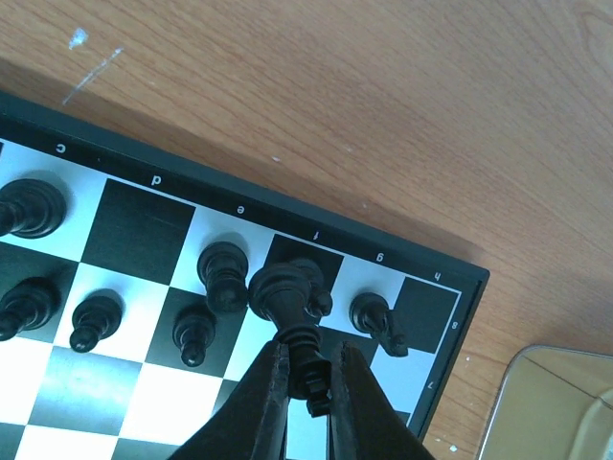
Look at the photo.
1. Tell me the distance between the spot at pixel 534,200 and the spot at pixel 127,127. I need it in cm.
Approx. 20.3 centimeters.
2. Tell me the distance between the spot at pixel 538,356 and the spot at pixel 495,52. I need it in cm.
Approx. 16.5 centimeters.
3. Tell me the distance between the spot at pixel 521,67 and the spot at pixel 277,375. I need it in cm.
Approx. 19.5 centimeters.
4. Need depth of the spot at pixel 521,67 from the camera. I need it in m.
Approx. 0.187 meters.
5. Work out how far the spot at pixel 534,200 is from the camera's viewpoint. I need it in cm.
Approx. 20.2 centimeters.
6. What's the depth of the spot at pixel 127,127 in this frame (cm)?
Approx. 14.3 centimeters.
